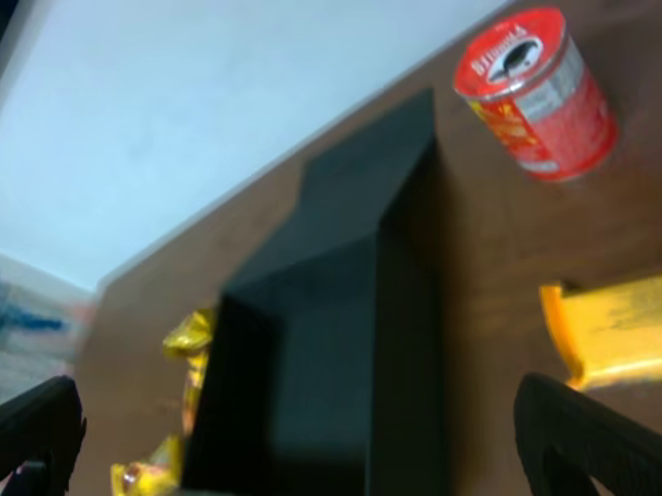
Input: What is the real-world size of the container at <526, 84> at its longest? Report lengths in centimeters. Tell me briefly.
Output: At its longest, the container at <526, 84> measures roughly 11.6 cm.
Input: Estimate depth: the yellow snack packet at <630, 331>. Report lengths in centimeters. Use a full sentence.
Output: The z-distance from the camera to the yellow snack packet at <630, 331> is 23.2 cm.
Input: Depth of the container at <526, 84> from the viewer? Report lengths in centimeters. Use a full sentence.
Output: The container at <526, 84> lies at roughly 26.3 cm from the camera.
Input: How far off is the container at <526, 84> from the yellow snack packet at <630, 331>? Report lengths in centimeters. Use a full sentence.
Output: The estimated distance from the container at <526, 84> to the yellow snack packet at <630, 331> is 14.9 cm.
